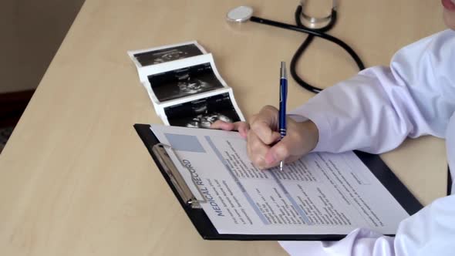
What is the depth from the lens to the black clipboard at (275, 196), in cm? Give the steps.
Edges: (160, 173), (422, 205)
Real size across the view ≈ 34.1 cm
Size in the image = sqrt((422 - 160)^2 + (205 - 173)^2) = 264 px
Focal length ≈ 1060 px
Depth = focal length * real size / size in the image = 1060 * 34.1 / 264 = 136.9 cm
